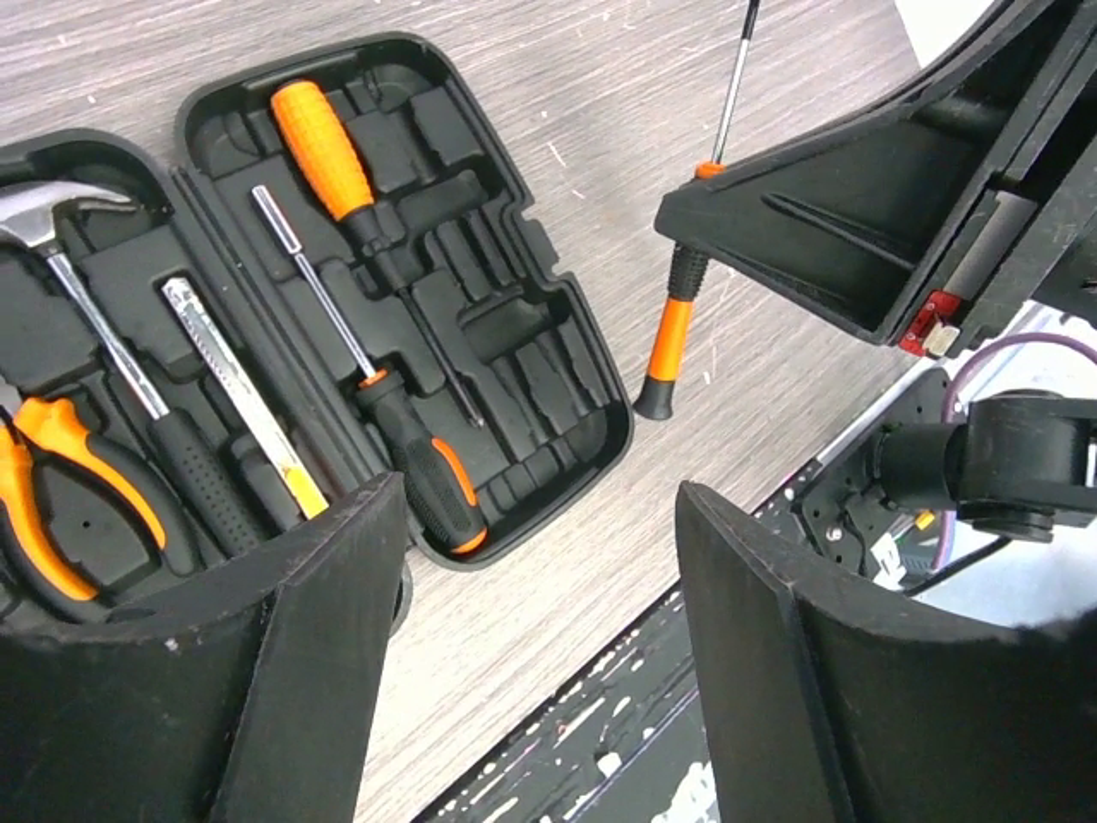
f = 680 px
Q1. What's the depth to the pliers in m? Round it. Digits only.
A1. 0.26

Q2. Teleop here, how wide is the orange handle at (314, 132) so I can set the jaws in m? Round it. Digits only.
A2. 0.03

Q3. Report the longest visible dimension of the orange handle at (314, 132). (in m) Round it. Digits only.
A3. 0.06

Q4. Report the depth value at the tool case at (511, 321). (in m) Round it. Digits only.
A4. 0.37

